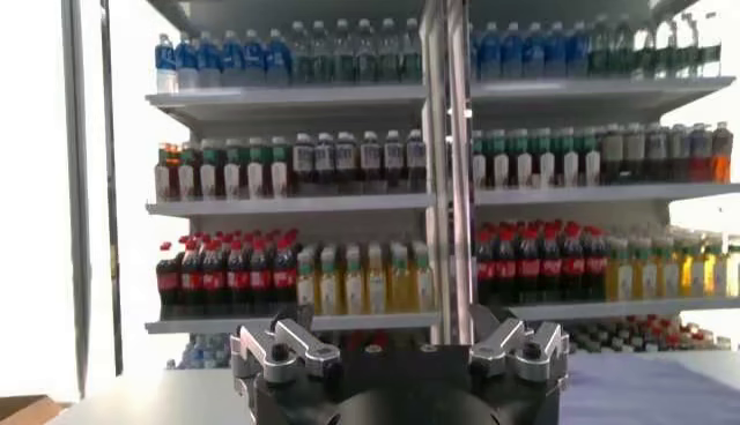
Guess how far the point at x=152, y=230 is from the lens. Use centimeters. 178
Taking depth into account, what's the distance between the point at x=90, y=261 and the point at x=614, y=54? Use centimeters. 218
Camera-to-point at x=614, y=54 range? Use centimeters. 86
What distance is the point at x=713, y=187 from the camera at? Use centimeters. 81
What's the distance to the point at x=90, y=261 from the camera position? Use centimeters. 178
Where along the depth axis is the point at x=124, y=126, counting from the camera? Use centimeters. 172
